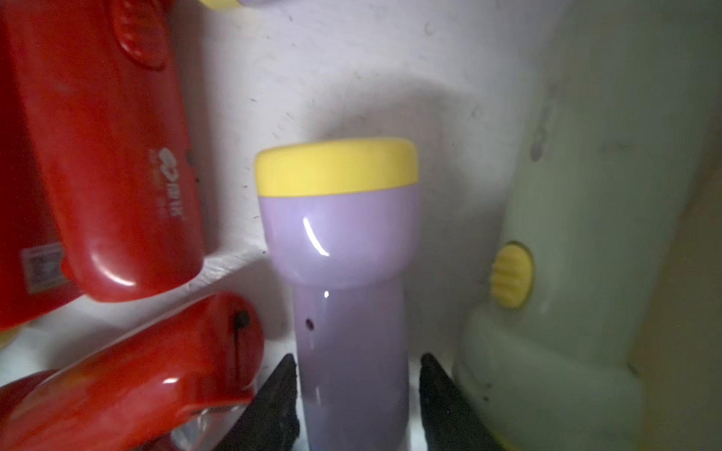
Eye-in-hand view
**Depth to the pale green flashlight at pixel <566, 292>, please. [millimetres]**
63mm

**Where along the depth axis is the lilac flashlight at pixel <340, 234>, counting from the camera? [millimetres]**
59mm

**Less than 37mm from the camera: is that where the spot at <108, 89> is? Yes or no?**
no

